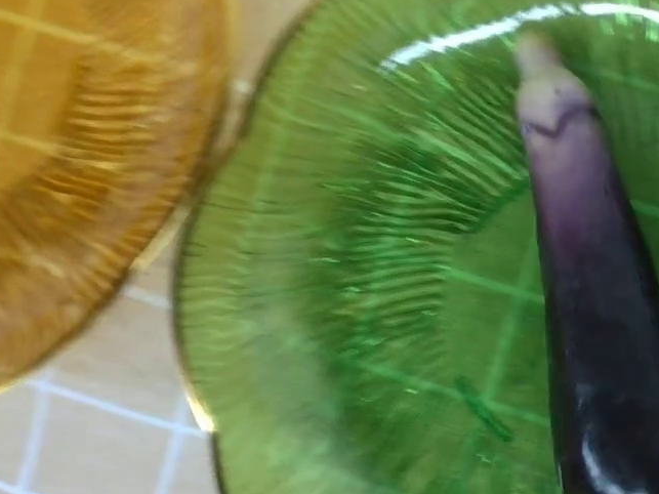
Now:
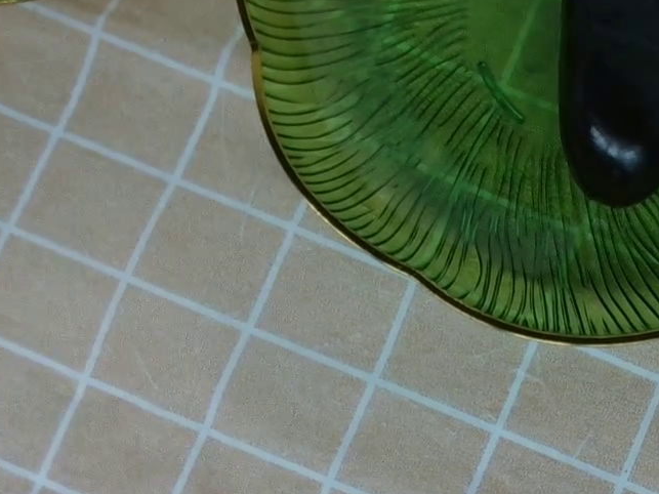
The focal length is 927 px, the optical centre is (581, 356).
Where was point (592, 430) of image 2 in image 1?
out of view
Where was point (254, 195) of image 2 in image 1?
out of view
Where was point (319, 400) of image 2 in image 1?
out of view
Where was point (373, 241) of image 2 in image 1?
out of view
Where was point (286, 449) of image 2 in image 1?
out of view
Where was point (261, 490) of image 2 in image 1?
out of view
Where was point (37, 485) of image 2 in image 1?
out of view
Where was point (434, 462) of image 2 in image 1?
out of view
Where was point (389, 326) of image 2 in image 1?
out of view
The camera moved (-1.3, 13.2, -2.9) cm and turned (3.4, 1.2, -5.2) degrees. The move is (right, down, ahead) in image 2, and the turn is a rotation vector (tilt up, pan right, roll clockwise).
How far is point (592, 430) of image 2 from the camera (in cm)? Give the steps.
Match in image 1: out of view, so can't triangulate
Depth ≈ 33.6 cm
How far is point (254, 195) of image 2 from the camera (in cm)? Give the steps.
Match in image 1: out of view, so can't triangulate
Depth ≈ 34.4 cm
